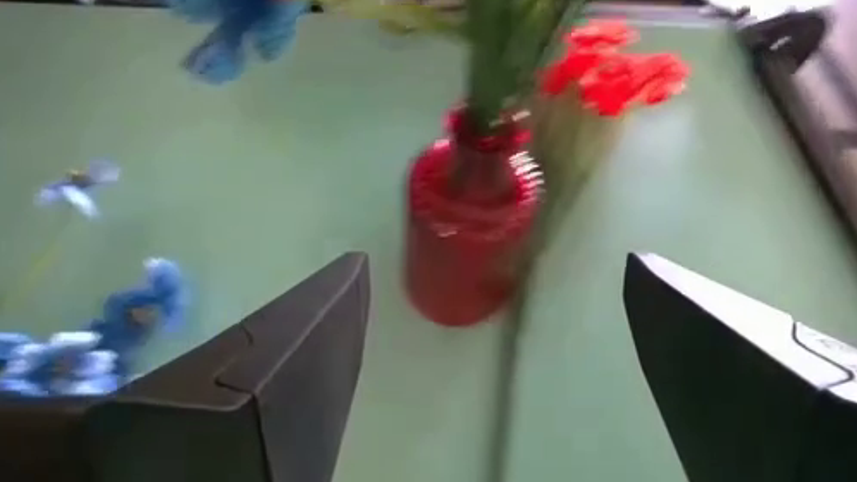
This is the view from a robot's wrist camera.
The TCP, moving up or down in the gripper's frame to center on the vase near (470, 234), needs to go 0.040 m down.
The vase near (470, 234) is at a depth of 0.221 m.
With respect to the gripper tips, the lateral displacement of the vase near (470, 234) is 0.006 m to the left.
